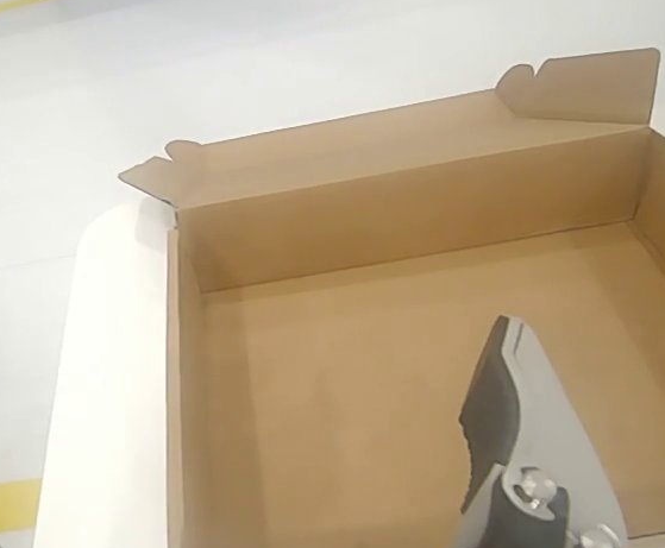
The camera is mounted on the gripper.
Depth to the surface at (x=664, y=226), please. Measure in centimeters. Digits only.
40.2
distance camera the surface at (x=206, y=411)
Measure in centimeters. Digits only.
33.9
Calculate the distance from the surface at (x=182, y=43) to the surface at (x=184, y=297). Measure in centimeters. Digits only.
205.1
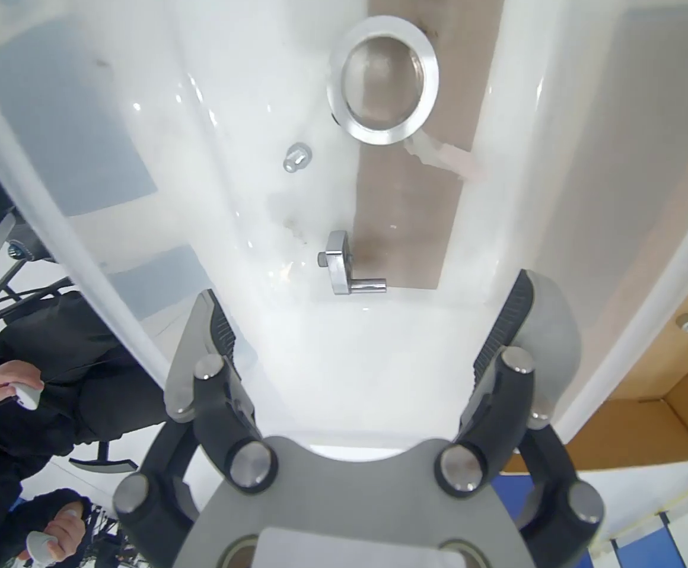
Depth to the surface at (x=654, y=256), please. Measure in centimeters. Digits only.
8.8
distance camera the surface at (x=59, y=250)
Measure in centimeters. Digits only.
8.4
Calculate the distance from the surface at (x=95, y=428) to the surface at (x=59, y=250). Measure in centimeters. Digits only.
102.6
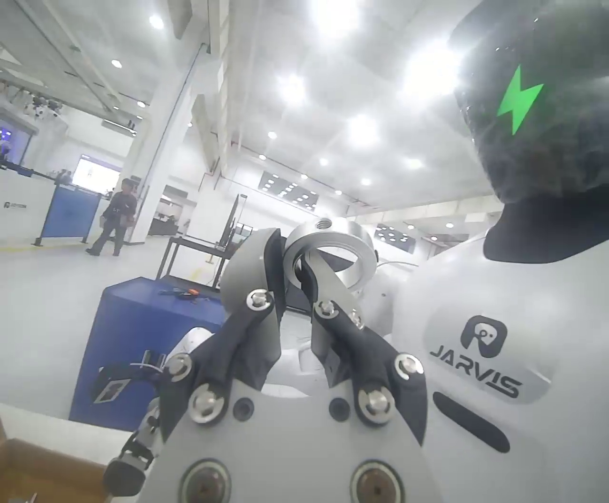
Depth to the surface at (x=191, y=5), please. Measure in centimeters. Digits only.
347.9
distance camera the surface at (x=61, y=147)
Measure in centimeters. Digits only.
549.3
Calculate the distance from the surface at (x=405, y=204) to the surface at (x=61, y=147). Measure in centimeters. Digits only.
962.6
